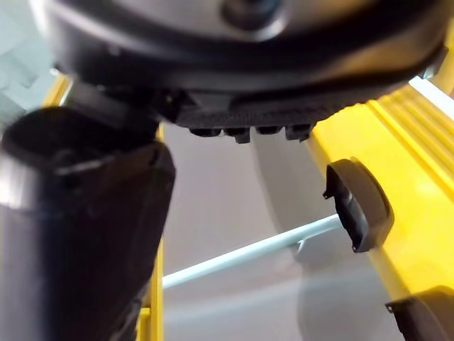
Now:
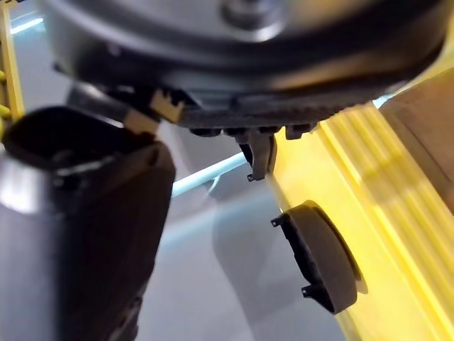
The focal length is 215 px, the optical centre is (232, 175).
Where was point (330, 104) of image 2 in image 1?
on the gripper
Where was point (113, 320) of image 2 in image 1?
on the gripper
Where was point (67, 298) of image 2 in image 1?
on the gripper
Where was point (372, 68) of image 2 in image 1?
on the gripper
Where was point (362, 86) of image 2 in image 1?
on the gripper
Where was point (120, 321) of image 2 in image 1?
on the gripper
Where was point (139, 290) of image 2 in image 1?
on the gripper
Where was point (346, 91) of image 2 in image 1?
on the gripper
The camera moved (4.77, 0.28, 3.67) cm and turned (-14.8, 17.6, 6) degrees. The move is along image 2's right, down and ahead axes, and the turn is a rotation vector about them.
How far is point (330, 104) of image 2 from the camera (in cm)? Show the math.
In image 1: it moves with the camera, so can't triangulate
Estimated depth ~ 5.9 cm
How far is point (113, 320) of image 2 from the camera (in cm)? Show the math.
In image 1: it moves with the camera, so can't triangulate
Estimated depth ~ 6.0 cm
